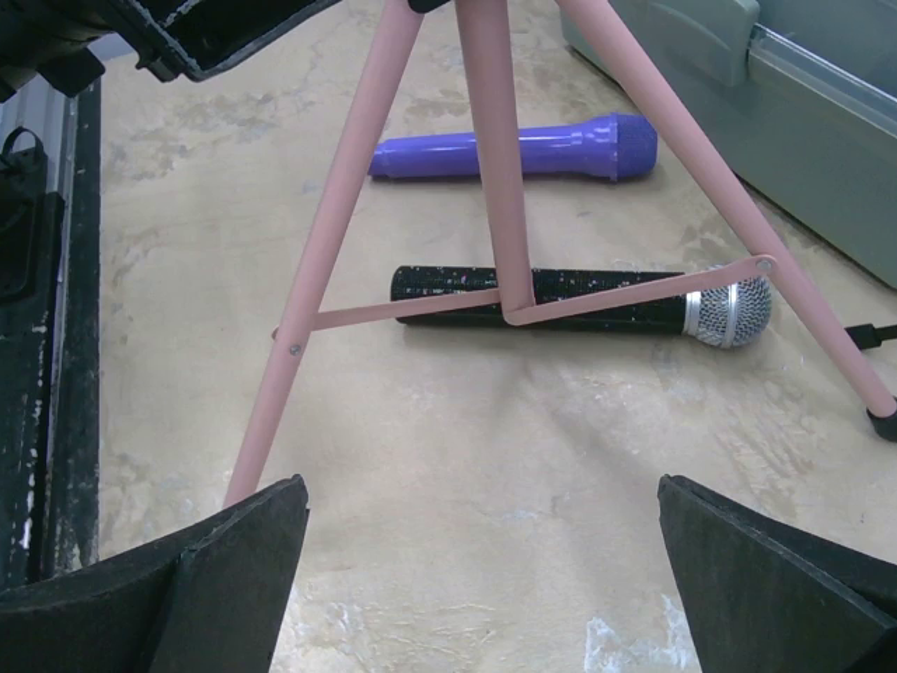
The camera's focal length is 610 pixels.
(1) Which direction in the picture, right or left, would the black silver-headed microphone at (x=722, y=316) travel if it were pushed directly toward the gripper?
Solution: Left
(2) If the purple microphone at (x=606, y=146) were moved farther out on its current side of the gripper, which way would it go in the image, right or left?
Solution: Right
(3) Where should a robot be, right or left of the black silver-headed microphone at (x=722, y=316), to pull it away from the side edge of the picture it's nearest?
Solution: Left
